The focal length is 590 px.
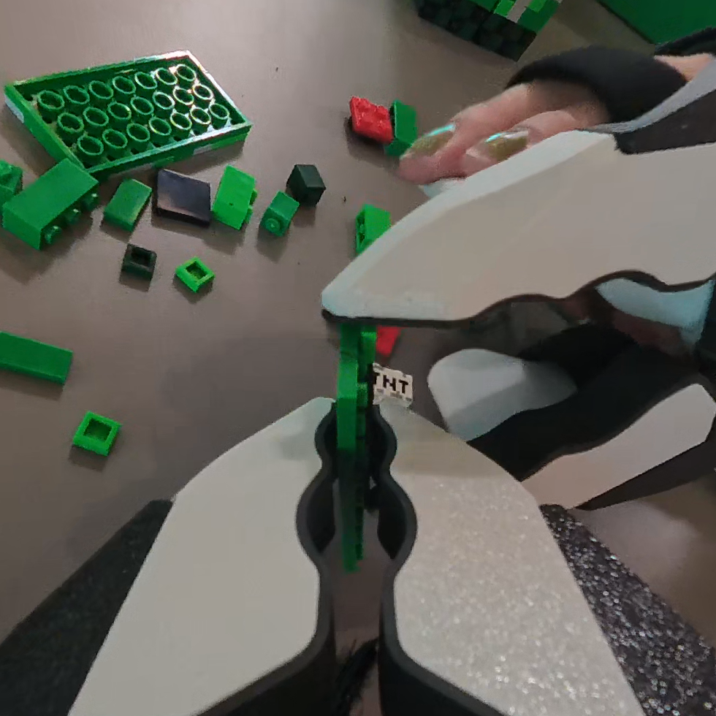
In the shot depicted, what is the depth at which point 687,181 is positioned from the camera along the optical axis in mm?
114

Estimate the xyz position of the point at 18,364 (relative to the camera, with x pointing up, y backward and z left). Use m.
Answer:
(-0.003, -0.134, 0.077)

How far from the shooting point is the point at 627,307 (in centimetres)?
16.6

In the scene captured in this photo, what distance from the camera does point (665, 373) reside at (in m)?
0.141

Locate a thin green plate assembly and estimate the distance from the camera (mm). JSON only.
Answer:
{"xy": [351, 475], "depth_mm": 117}

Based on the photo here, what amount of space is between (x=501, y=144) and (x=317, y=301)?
0.256 ft

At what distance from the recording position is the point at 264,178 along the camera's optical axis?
210 millimetres

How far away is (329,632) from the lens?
0.070 metres

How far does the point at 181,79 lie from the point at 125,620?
0.182 meters

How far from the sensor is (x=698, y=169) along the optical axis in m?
0.114

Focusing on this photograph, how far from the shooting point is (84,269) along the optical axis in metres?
0.159

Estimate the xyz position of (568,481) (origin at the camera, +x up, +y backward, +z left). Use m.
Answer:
(-0.031, -0.138, -0.050)

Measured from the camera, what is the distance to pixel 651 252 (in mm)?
118
